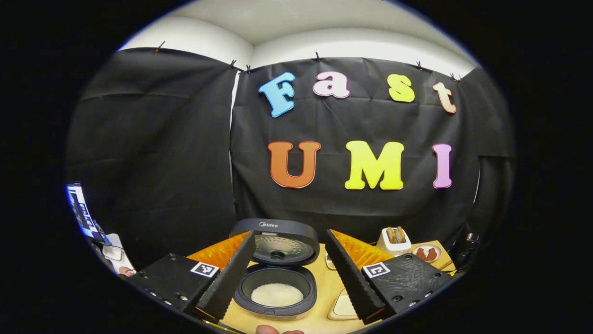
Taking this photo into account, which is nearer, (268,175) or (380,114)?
(380,114)

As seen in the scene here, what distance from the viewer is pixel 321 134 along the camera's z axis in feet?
2.62

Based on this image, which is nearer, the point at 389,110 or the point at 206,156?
the point at 389,110

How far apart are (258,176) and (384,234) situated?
2.484 feet

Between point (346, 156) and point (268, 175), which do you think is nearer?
point (346, 156)

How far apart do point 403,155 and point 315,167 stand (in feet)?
1.63

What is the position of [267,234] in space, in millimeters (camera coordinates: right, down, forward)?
(-56, 147, 262)

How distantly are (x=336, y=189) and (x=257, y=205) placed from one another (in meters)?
0.50

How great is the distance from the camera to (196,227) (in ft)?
2.24

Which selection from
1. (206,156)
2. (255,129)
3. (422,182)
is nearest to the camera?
(422,182)

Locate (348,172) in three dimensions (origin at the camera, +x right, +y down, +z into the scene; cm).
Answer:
(27.0, 3.4, 75.5)

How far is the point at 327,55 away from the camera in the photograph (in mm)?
751

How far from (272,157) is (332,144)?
35.1cm

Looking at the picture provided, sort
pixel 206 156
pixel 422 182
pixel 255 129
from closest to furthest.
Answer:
1. pixel 422 182
2. pixel 206 156
3. pixel 255 129

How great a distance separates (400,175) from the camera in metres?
0.67

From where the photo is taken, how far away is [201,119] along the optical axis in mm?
715

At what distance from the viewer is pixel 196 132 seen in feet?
2.29

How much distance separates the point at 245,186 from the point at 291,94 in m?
0.72

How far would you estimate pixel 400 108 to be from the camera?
636 millimetres

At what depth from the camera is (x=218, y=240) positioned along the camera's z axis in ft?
2.59

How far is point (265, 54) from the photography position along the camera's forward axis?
0.88 meters

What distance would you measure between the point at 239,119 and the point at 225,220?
2.501 feet

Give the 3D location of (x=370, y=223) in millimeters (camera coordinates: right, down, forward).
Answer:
(399, 349, 696)
